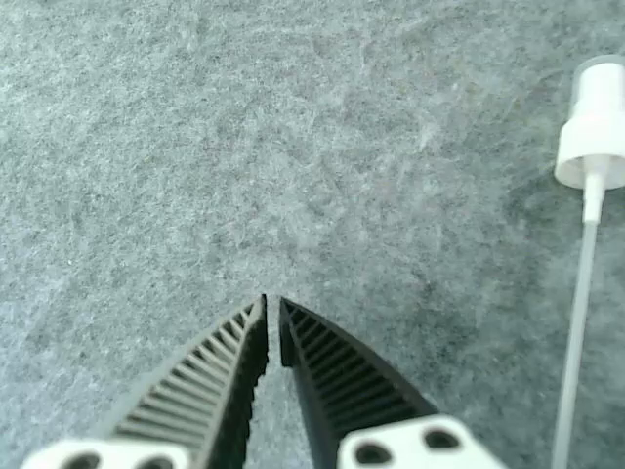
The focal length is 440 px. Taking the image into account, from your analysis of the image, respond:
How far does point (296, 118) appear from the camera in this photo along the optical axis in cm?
18.5

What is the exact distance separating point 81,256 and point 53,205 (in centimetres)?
3.2

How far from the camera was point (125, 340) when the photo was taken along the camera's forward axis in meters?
0.171

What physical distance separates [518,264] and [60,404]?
17.5 cm

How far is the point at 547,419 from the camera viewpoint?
0.436 ft

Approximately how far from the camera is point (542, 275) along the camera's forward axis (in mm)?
145

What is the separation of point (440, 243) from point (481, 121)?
51mm

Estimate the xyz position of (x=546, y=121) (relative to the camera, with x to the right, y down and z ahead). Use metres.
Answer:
(0.085, -0.042, 0.161)

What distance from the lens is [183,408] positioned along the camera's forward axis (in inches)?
3.52

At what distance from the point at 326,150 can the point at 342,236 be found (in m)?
0.037

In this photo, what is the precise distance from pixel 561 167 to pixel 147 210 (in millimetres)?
158

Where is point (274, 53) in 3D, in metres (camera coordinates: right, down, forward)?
(-0.016, -0.082, 0.198)

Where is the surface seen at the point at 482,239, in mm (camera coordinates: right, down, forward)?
(59, 1, 153)

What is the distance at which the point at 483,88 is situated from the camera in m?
0.170

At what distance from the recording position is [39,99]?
0.735 feet

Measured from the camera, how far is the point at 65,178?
8.01 inches

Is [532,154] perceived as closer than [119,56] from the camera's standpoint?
Yes

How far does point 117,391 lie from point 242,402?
0.284 ft

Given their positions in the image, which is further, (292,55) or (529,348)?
(292,55)

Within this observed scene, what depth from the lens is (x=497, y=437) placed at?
134 mm
